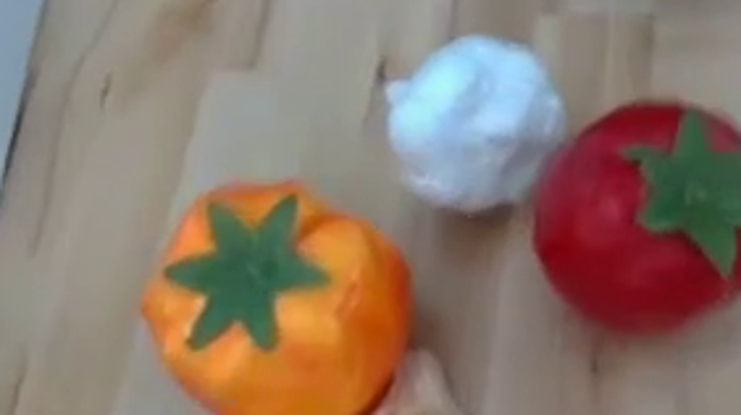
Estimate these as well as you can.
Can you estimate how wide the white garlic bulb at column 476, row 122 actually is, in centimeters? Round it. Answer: 5
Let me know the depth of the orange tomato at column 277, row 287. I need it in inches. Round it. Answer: 9
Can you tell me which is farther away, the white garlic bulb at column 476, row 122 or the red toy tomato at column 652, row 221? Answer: white garlic bulb
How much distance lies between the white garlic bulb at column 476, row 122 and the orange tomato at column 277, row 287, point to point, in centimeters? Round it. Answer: 8
